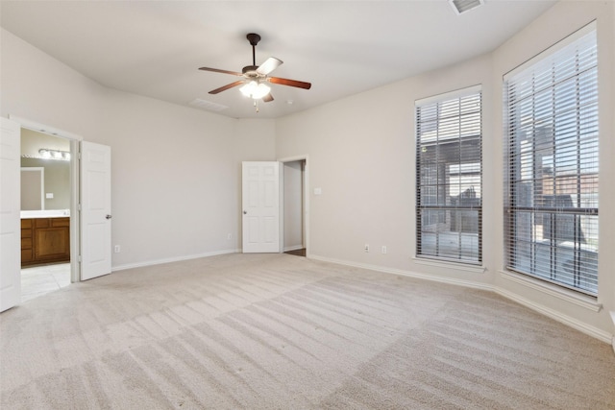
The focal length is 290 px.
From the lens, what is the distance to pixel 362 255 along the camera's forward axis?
4859 millimetres

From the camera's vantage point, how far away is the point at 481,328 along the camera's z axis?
8.29ft

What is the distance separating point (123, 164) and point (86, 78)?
1341mm

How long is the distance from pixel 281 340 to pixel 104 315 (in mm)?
1884

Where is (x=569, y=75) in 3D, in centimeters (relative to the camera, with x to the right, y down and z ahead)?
(242, -120, 265)

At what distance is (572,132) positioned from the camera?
8.60 feet

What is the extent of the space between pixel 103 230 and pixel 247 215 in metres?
2.58

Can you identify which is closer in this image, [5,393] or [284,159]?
[5,393]

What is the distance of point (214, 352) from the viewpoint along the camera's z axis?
211cm

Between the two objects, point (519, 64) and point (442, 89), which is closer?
point (519, 64)

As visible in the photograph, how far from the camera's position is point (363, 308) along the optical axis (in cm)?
299

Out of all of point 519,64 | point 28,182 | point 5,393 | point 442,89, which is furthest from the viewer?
point 28,182

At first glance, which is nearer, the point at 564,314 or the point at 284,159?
the point at 564,314

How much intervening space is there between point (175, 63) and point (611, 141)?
183 inches

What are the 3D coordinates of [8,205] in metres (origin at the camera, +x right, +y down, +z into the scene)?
(-3.15, 0.01, 3.02)

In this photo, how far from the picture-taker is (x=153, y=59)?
3676mm

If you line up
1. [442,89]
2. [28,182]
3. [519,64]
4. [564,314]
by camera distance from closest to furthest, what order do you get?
[564,314] < [519,64] < [442,89] < [28,182]

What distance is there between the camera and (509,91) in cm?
336

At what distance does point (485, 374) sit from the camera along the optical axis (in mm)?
1853

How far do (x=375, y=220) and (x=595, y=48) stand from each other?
3.07 meters

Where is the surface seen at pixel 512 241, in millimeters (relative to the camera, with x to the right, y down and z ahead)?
(2405, 428, 3361)

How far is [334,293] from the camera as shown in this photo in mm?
3506

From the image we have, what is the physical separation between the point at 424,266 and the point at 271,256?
9.67ft
